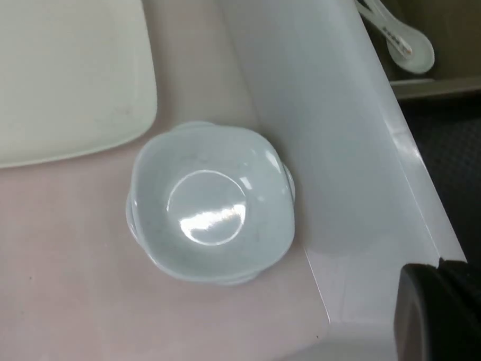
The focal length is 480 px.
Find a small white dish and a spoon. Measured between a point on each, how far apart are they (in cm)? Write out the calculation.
Small white dish: pixel (210, 210), depth ≈ 39.4 cm
Spoon: pixel (410, 48), depth ≈ 51.9 cm
Difference in the image plane ≈ 26.4 cm
Depth difference = 51.9 - 39.4 = 12.5 cm
Distance = √(difference in the image plane² + depth difference²) = √(26.4² + 12.5²) = 29.2 cm
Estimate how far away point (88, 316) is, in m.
0.35
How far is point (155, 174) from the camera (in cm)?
38.2
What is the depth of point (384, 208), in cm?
31.9
